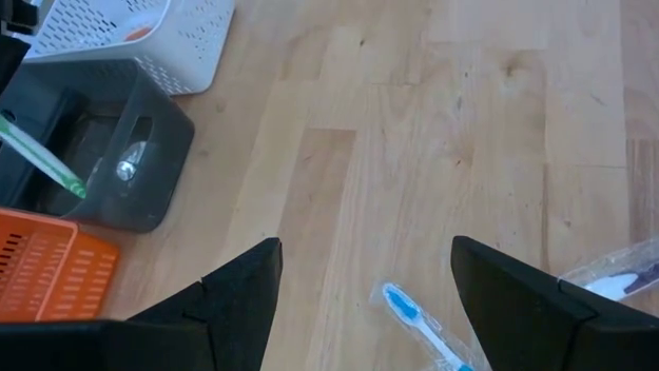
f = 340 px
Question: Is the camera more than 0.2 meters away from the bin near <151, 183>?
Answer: Yes

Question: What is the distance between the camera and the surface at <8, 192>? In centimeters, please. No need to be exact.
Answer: Estimated at 35 centimeters.

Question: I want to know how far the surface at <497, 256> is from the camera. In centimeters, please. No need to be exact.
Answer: That's 9 centimeters.

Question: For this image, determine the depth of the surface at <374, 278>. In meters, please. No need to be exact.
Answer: 0.24 meters.

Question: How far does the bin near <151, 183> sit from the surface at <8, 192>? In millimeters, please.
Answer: Roughly 182 millimeters in a straight line.

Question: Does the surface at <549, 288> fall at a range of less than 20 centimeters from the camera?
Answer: Yes

